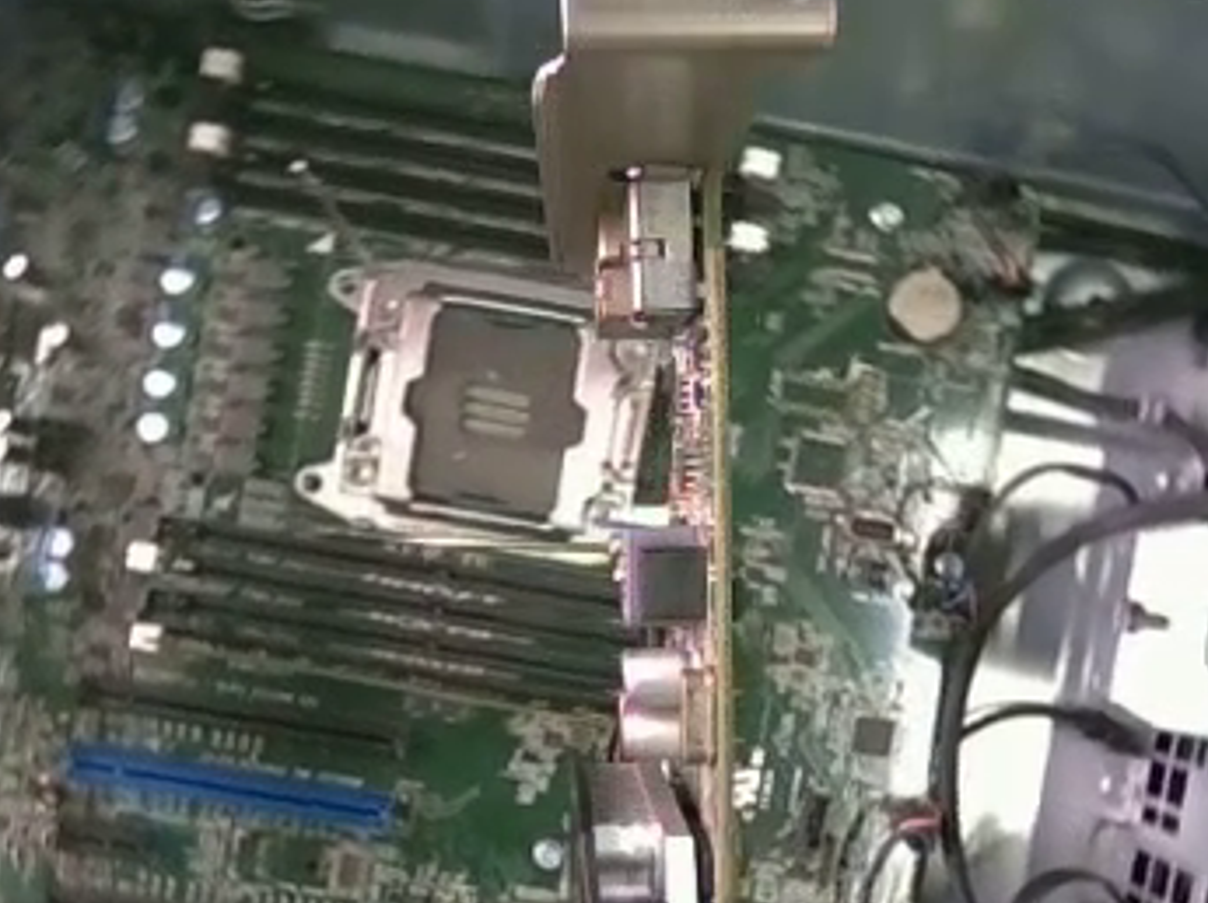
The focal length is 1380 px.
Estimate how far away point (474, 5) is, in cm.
34.0
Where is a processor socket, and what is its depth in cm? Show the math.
Pixel: (495, 421)
Opposite edges: (347, 382), (642, 441)
Apparent span = sqrt((642 - 347)^2 + (441 - 382)^2) = 301 px
Actual span: about 8.4 cm
Distance = focal length * actual span / apparent span = 1380 * 8.4 / 301 = 38.5 cm
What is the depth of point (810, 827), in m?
0.389
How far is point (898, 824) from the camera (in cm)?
39.2
